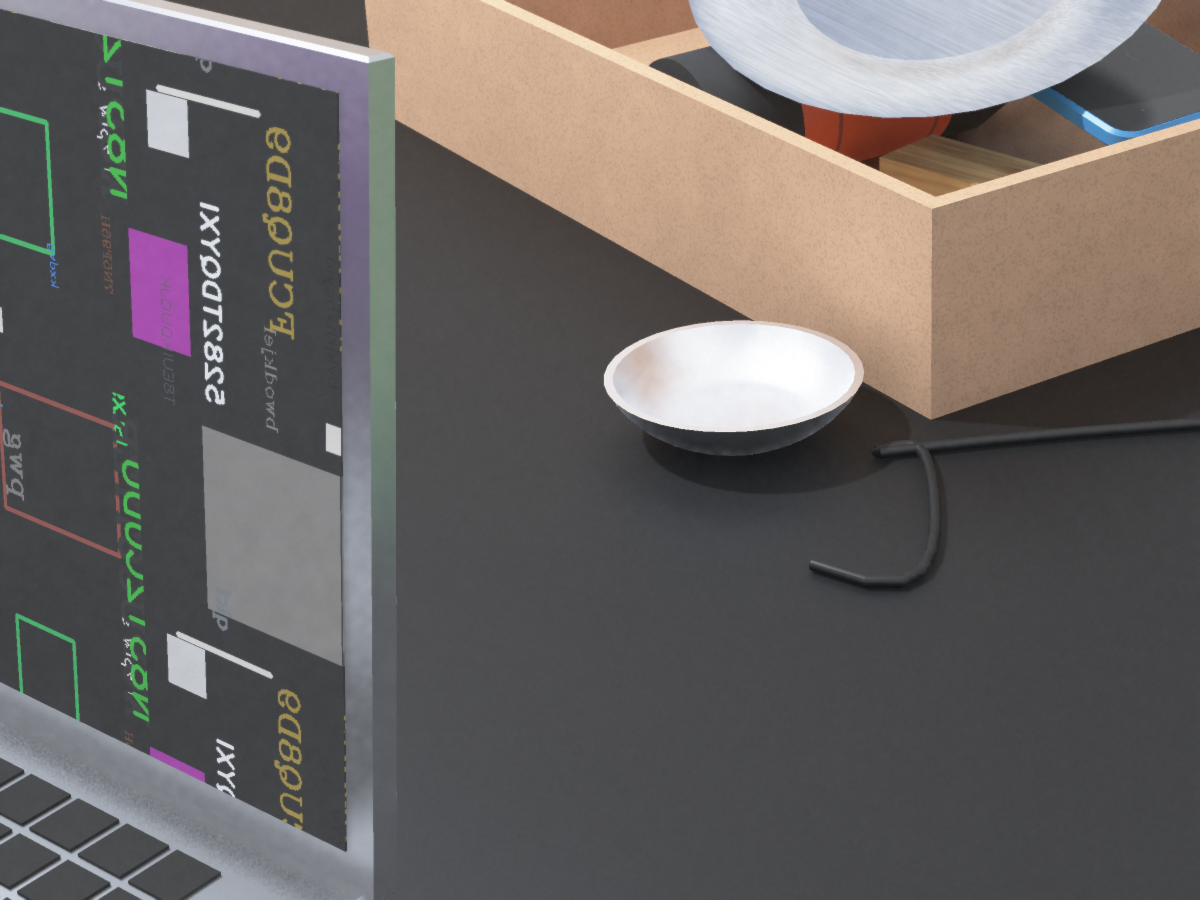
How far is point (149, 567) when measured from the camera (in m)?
0.651

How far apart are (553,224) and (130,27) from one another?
44.7 centimetres

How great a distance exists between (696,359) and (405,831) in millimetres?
269

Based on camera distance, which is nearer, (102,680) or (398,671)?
(102,680)

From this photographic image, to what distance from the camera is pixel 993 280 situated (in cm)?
85.9

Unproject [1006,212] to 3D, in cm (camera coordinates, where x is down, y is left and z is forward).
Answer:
(-7.7, -13.2, 85.1)

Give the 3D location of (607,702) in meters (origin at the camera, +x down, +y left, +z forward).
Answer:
(0.070, -0.002, 0.722)

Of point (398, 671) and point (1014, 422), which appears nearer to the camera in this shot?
point (398, 671)

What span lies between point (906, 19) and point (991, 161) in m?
0.068

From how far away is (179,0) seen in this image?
52.74 inches

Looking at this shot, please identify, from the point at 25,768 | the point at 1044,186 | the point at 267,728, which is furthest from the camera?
the point at 1044,186

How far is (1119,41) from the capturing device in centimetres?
98.2

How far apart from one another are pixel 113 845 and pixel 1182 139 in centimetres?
44.2

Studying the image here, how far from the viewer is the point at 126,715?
67.5 cm

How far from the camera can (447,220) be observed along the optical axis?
3.441ft

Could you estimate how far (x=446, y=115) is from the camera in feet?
3.658

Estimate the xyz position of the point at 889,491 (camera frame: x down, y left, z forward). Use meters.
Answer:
(0.013, -0.091, 0.824)

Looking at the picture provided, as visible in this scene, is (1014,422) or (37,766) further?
(1014,422)

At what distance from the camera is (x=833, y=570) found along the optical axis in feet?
2.541

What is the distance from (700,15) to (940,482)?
0.934ft

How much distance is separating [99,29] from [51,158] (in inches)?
1.57

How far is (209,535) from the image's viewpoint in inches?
24.89

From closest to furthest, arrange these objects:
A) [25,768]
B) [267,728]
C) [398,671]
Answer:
[267,728]
[25,768]
[398,671]
